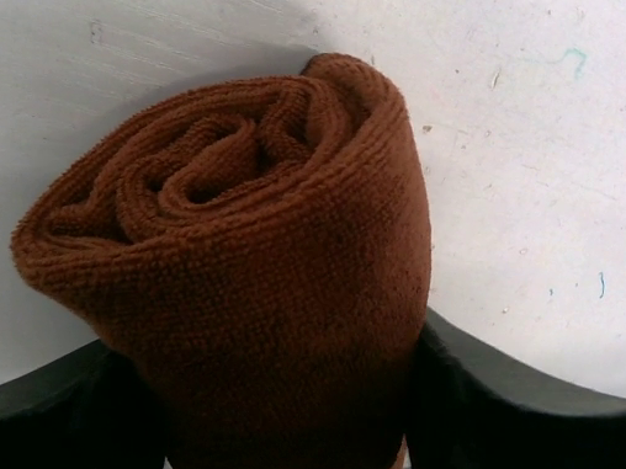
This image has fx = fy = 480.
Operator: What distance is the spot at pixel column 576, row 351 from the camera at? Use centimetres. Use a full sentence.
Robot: The distance between the lens and the spot at pixel column 576, row 351 is 29.8 cm.
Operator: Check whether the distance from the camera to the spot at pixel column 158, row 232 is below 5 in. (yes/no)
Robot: Yes
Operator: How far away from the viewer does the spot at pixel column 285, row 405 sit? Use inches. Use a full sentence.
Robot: Measured from the camera, the spot at pixel column 285, row 405 is 3.6 in away.
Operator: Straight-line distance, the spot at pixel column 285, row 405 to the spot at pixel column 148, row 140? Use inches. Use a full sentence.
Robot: The straight-line distance between the spot at pixel column 285, row 405 and the spot at pixel column 148, row 140 is 2.3 in.
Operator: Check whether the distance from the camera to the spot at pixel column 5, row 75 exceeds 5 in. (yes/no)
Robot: No
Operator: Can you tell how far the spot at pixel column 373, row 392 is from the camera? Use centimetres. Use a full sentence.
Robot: The range from the camera to the spot at pixel column 373, row 392 is 9.7 cm.
